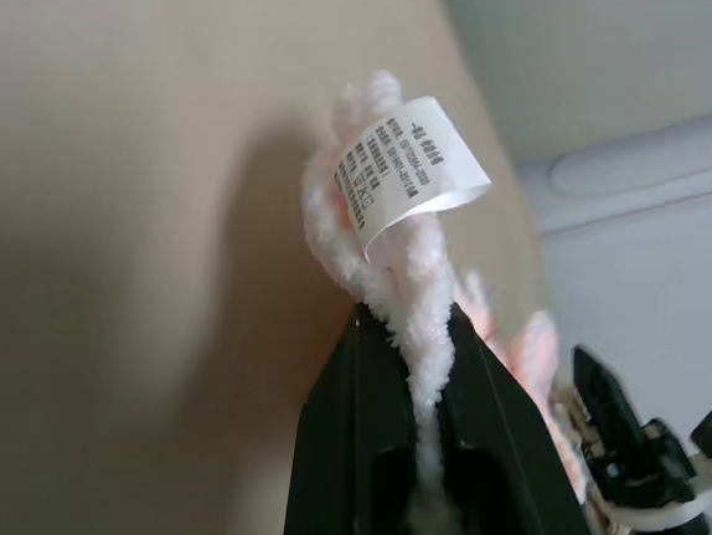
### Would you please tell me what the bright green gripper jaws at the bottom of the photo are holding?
The gripper jaws are actually black rather than bright green, and they are holding a fuzzy, pale pink and white fabric item.

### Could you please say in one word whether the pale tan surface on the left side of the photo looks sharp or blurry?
Blurry.

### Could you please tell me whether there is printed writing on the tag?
Yes, the tag has several lines of dark printed writing on it.

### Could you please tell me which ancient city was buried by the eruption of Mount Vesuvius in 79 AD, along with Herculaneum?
Pompeii was buried along with Herculaneum by the eruption of Mount Vesuvius in 79 AD.

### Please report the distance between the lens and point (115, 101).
93 mm

